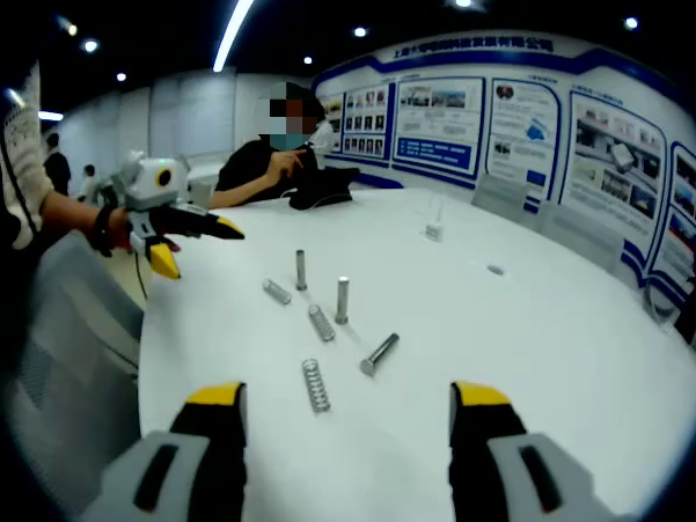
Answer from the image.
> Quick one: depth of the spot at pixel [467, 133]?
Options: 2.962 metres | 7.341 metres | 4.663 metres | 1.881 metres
1.881 metres
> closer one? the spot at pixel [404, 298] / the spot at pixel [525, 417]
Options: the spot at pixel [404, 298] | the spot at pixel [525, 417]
the spot at pixel [525, 417]
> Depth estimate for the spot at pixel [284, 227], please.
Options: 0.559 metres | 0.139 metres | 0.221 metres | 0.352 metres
0.559 metres
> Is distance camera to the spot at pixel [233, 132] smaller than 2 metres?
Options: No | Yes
No
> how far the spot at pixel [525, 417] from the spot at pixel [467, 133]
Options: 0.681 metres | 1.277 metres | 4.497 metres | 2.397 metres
2.397 metres
